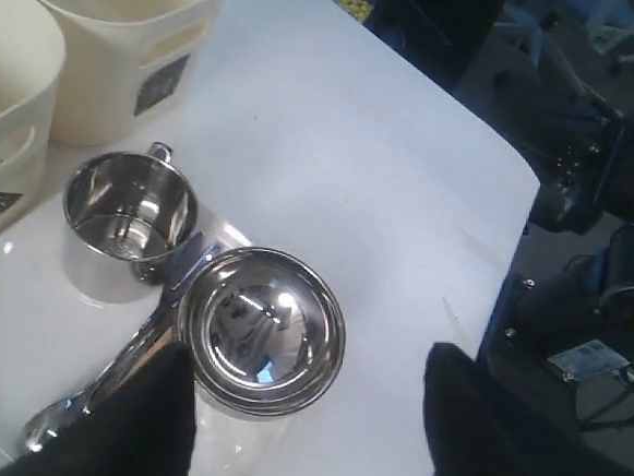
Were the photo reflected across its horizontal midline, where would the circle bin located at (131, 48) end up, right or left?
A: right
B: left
B
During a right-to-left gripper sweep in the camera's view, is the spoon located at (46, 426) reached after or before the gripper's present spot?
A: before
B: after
B
